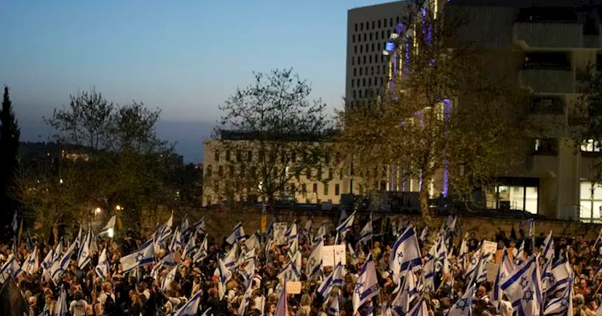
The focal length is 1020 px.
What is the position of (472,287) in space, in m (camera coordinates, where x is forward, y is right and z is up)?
(17.05, 2.86, -2.17)

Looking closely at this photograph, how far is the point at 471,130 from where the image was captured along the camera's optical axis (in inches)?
1766

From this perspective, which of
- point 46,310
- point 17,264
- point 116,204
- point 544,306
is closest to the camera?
point 46,310

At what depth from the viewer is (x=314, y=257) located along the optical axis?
25.6 m

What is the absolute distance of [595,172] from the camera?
59147 millimetres

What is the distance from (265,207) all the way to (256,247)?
59.7 ft

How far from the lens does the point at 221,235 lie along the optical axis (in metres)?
50.0

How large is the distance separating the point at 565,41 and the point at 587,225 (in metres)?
16.8

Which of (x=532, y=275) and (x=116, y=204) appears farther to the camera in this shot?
(x=116, y=204)

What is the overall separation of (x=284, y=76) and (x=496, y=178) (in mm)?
12969

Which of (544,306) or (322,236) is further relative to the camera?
(322,236)

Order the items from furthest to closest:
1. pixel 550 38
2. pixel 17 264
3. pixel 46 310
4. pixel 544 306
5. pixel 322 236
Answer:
pixel 550 38, pixel 322 236, pixel 17 264, pixel 544 306, pixel 46 310

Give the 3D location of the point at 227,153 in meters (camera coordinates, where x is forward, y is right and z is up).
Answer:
(57.29, -4.15, 0.23)

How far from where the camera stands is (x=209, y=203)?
5781 cm

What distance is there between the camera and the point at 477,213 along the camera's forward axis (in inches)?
1909

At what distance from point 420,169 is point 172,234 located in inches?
452

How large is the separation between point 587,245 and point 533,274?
1648cm

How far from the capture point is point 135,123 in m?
51.0

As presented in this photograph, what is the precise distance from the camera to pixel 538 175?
60.8 m

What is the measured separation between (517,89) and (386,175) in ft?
37.6

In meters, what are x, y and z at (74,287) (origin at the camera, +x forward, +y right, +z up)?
(21.90, -4.92, -2.83)

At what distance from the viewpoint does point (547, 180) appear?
203ft

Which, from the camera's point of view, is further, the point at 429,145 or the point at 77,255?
the point at 429,145
